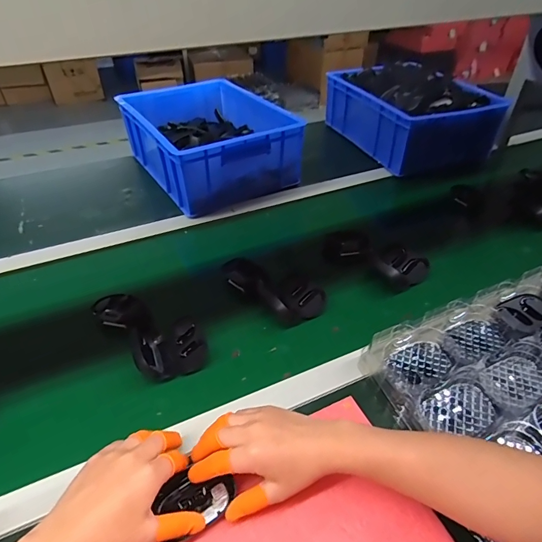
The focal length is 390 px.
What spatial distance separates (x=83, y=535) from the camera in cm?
32.0

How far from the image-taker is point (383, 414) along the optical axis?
1.638 ft

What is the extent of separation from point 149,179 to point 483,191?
0.787 metres

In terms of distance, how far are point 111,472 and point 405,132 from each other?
84.3cm

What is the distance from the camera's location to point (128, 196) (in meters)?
0.880

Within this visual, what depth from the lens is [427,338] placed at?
0.538 m

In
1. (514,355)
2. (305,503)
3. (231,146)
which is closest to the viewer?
(305,503)

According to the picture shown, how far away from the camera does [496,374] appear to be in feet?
1.630

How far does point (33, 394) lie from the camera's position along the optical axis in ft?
1.807

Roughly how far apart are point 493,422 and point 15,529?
1.726ft

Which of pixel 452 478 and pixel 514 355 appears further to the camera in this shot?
pixel 514 355

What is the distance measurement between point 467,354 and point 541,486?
0.209 m

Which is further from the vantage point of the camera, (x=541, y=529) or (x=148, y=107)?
(x=148, y=107)

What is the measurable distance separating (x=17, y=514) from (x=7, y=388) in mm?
185

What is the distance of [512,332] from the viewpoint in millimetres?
531

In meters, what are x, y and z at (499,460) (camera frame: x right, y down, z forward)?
(0.200, 0.165, 0.344)

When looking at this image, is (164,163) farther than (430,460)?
Yes

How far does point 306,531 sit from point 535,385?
32.7 centimetres

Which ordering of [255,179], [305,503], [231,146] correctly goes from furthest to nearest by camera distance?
1. [255,179]
2. [231,146]
3. [305,503]

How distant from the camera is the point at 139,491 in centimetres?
35.0

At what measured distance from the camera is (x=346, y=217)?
0.975 m

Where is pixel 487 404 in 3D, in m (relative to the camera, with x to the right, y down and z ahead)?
(0.259, 0.159, 0.469)

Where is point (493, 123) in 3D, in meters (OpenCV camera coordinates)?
(0.503, -0.333, 0.886)
